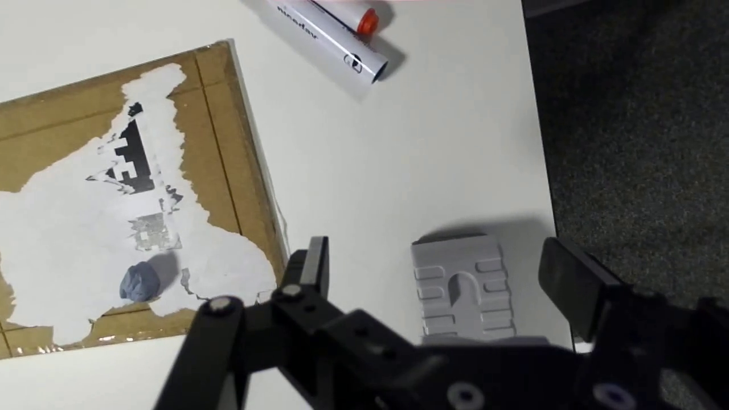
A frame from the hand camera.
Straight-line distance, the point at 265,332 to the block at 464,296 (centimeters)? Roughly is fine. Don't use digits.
fifteen centimetres

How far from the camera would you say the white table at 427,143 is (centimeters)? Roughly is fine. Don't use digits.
twenty-seven centimetres

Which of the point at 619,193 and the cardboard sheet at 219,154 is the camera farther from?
the point at 619,193

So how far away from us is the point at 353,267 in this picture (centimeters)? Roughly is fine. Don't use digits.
twenty-nine centimetres

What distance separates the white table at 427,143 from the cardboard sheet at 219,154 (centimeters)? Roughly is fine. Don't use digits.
fifteen centimetres

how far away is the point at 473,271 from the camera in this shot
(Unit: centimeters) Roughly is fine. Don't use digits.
twenty-three centimetres

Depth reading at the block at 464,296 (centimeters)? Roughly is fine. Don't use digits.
twenty-three centimetres

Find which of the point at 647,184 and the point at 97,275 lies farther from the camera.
the point at 647,184

